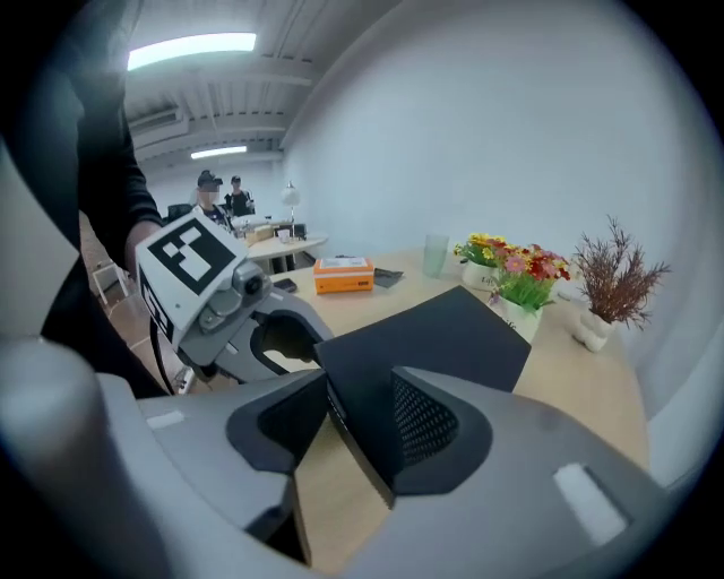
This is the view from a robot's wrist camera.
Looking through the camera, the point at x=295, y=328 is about 17.3 centimetres away.
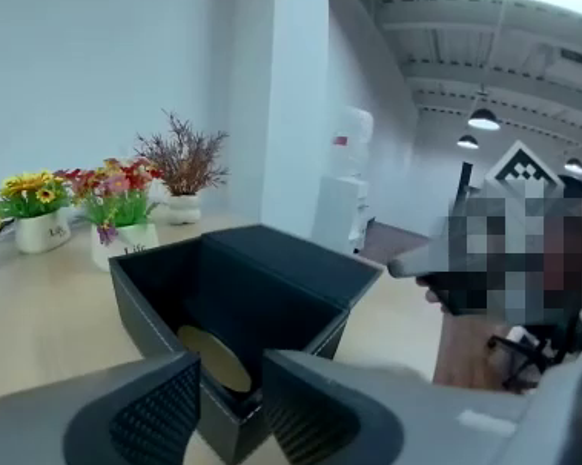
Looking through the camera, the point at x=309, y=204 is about 143.6 centimetres away.
